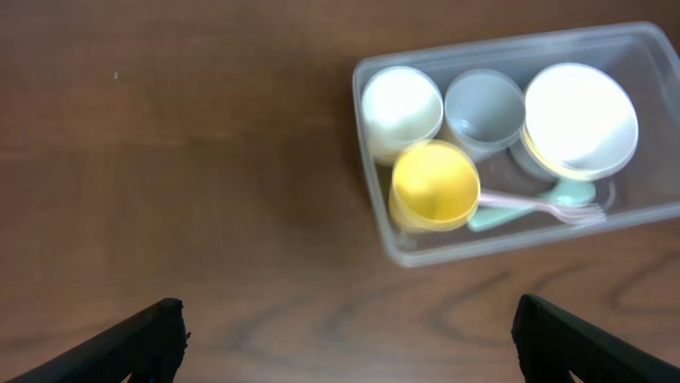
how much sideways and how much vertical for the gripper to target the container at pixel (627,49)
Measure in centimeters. 29.3 to the right, 4.9 up
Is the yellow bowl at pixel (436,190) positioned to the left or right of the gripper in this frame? right
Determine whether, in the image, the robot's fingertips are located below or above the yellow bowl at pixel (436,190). below
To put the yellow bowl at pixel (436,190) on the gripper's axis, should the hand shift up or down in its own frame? down
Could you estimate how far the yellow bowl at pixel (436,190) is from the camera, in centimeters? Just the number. 33.4
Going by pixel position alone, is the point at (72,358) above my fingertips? no
